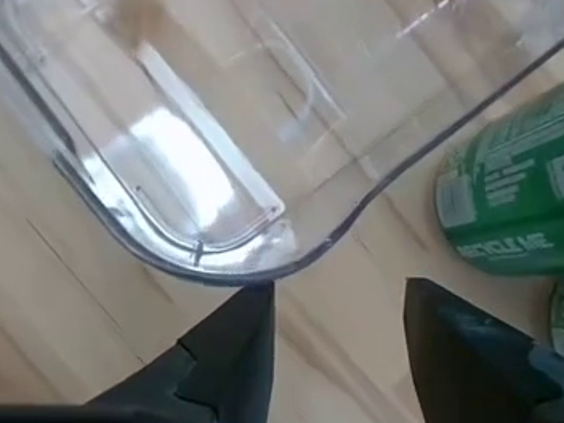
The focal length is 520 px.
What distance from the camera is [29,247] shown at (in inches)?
7.64

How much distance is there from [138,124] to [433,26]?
5.58 inches

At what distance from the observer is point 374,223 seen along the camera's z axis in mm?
220

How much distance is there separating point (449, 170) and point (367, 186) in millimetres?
34

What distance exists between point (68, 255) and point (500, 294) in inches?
7.08

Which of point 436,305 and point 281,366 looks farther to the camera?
point 281,366

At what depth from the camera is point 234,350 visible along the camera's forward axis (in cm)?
7.1

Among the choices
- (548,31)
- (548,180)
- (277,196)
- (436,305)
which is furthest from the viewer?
(548,31)

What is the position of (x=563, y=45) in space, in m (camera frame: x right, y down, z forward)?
(0.139, -0.082, 0.252)

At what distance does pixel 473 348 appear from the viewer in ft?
0.24

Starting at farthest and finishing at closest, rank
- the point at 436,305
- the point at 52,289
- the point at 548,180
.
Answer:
the point at 52,289 → the point at 548,180 → the point at 436,305

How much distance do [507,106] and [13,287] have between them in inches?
8.81

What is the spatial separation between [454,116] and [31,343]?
0.651ft

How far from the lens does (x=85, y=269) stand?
7.73 inches

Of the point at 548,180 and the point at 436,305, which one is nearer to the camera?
the point at 436,305

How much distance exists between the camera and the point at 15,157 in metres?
0.20

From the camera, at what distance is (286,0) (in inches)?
9.04

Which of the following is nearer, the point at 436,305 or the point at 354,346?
the point at 436,305

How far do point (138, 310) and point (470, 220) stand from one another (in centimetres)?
13.1

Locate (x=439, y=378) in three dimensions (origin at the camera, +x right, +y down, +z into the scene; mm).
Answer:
(26, 27, 84)

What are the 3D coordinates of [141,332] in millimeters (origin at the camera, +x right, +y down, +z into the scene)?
(-53, 46, 196)

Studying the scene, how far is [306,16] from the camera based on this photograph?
230mm

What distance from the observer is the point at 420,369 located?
0.09m
